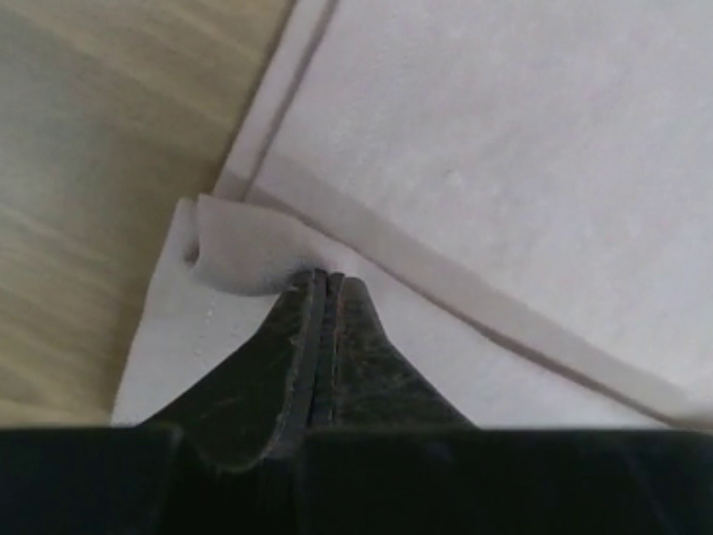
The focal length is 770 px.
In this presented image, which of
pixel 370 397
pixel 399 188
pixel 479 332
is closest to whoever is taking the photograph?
pixel 370 397

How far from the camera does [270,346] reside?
105 millimetres

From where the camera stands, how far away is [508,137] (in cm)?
19.0

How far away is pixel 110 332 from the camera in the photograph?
0.610ft

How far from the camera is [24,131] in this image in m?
0.165

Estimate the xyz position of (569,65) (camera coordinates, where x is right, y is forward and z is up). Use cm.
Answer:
(5.3, 18.7, 5.1)

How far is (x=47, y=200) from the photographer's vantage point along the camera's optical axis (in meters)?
0.172

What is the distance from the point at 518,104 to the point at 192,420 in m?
0.134

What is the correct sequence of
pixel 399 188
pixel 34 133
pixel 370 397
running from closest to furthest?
pixel 370 397 < pixel 34 133 < pixel 399 188

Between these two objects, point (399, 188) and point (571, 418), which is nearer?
point (399, 188)

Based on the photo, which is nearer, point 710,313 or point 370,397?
point 370,397

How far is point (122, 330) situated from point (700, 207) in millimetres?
157

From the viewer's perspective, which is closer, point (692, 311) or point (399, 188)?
point (399, 188)

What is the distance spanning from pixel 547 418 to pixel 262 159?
111 millimetres

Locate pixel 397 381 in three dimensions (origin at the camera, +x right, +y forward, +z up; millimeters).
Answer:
(5, 92, -13)

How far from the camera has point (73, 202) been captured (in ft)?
0.568

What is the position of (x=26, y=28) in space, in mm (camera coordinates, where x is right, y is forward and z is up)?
(-70, 158, 51)

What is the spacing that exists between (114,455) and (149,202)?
149 millimetres

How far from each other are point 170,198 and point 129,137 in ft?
0.055

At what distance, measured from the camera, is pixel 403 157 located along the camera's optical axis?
0.610ft

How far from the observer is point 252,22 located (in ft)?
0.549

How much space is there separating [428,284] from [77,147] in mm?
92

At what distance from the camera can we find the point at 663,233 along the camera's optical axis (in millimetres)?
210
